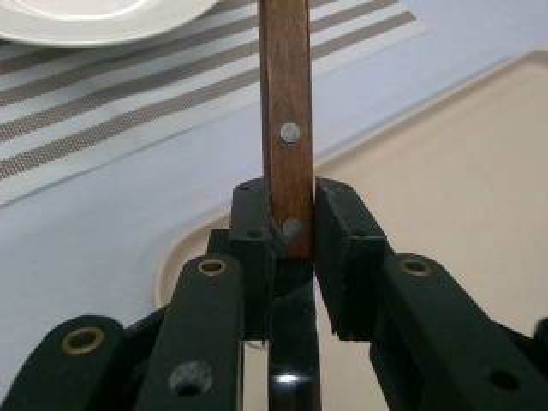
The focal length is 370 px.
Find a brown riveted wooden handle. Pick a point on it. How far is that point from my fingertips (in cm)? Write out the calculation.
Where the fingertips would meet: pixel (286, 212), depth ~ 11.2 cm
Brown riveted wooden handle: pixel (279, 98), depth ~ 10.4 cm
Ahead = object depth - fingertip depth = 10.4 - 11.2 = -0.8 cm
Right of the fingertips ~ -0.2 cm
Down from the fingertips ~ -3.2 cm
Straight-line distance = sqrt(ahead**2 + right**2 + down**2) = sqrt((-0.8)**2 + (-0.2)**2 + (-3.2)**2) = 3.3 cm
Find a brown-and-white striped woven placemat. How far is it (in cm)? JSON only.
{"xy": [14, 115], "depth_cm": 20.6}
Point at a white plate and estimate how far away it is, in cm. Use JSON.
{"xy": [57, 23], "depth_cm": 20.9}
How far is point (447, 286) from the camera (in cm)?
6.8
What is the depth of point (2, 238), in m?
0.178
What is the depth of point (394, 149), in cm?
24.2
